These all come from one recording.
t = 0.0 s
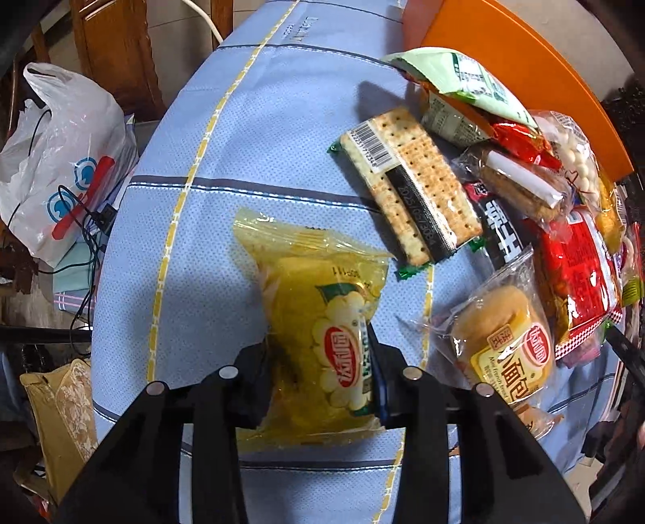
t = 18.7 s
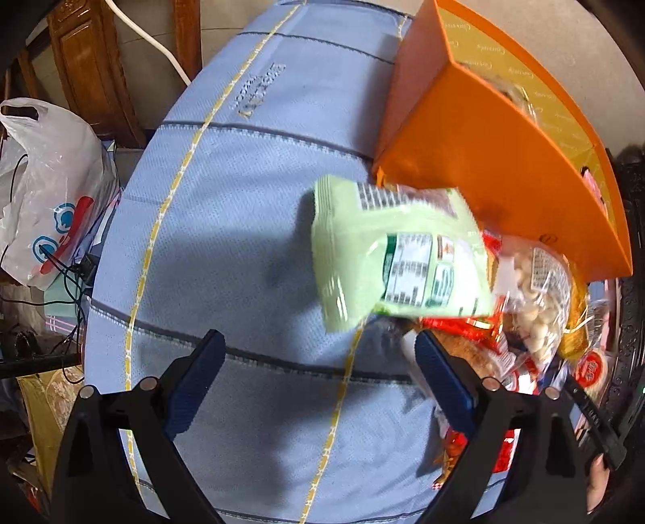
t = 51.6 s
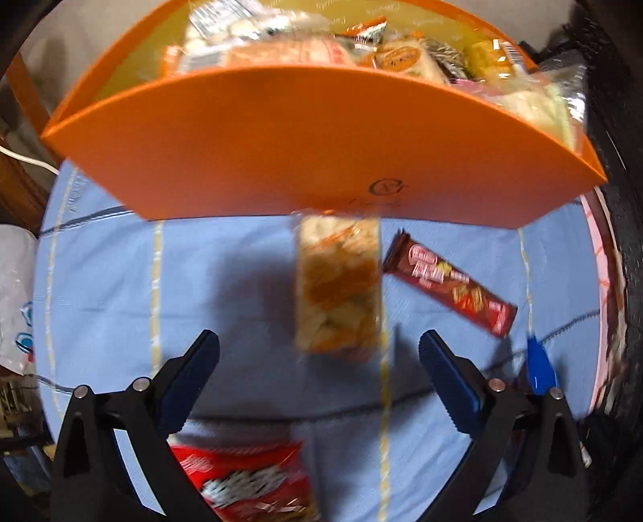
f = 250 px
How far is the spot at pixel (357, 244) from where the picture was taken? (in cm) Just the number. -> 15.3
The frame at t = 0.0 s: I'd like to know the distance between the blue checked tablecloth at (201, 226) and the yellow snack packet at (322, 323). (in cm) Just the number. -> 9.0
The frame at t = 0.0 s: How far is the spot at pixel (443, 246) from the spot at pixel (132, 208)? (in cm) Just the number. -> 18.7
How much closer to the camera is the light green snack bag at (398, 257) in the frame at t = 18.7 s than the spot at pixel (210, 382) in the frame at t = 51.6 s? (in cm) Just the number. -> 3.2
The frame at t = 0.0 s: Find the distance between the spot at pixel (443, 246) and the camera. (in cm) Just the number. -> 11.6
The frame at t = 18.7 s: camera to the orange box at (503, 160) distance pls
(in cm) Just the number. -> 9.8
